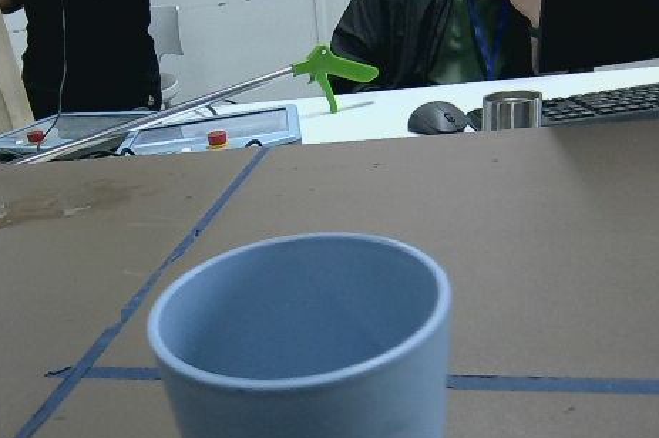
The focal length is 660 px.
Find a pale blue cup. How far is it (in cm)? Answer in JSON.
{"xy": [301, 344], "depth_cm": 21.2}
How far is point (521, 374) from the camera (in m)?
0.30
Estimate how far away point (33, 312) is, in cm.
42.6
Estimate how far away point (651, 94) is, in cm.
94.6
